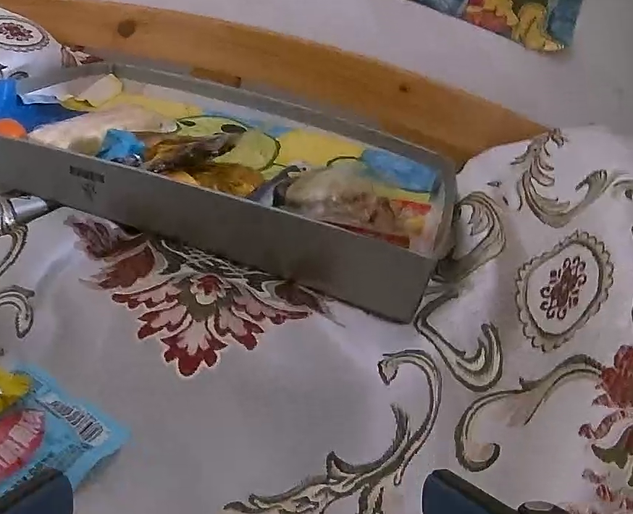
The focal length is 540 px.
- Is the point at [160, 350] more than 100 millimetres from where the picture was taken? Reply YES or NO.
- YES
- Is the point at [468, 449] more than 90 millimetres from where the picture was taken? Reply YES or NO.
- YES
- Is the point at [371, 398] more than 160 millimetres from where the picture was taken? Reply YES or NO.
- YES
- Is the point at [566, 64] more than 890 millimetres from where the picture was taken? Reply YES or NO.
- NO
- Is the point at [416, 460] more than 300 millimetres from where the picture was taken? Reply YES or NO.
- NO
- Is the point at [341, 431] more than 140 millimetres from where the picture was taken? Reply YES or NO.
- YES
